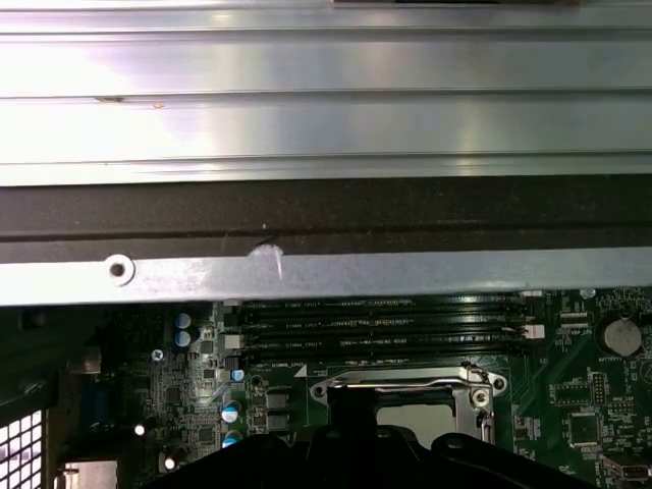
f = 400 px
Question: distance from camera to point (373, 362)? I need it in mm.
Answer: Roughly 208 mm

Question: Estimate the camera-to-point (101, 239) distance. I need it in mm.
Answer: Roughly 62 mm

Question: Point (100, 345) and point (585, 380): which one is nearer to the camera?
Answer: Point (100, 345)

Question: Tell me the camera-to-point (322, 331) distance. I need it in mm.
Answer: Roughly 208 mm

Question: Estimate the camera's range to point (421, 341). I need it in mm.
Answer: Roughly 209 mm

